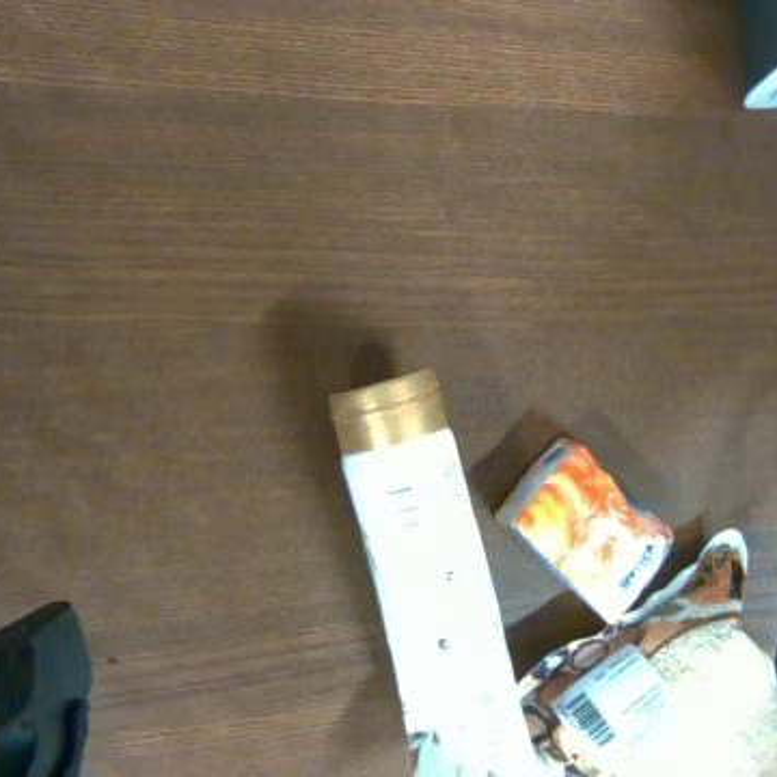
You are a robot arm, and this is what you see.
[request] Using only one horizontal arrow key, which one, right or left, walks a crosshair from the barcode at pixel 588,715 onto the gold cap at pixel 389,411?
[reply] left
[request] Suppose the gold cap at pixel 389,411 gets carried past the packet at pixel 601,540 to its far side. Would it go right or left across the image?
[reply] right
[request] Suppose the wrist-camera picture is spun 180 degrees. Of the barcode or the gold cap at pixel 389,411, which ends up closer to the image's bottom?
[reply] the gold cap
